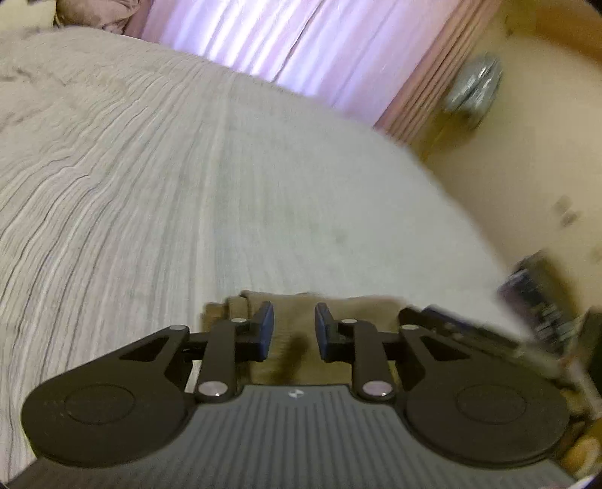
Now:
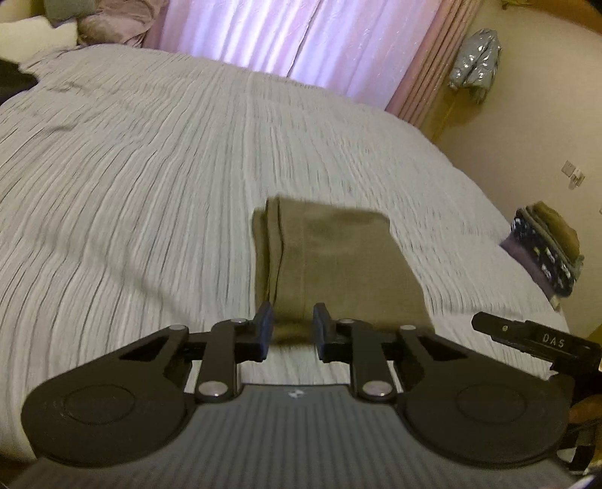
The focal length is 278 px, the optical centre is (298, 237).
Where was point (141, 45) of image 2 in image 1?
[122, 32]
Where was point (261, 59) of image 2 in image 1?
[247, 61]
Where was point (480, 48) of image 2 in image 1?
[480, 74]
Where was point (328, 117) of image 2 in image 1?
[315, 133]
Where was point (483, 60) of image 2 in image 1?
[482, 86]
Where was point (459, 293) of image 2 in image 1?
hidden
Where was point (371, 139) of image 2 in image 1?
[362, 164]
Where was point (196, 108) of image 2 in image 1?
[155, 111]
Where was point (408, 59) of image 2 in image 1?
[403, 77]
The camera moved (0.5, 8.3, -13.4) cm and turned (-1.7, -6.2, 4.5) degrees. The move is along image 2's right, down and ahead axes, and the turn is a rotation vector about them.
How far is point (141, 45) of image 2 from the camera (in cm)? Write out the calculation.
In image 1: (122, 32)
Lens distortion: too large to triangulate
Depth by eye ≈ 124.1 cm
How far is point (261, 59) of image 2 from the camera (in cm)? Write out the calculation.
In image 1: (247, 61)
Lens distortion: too large to triangulate
Depth by eye ≈ 160.8 cm
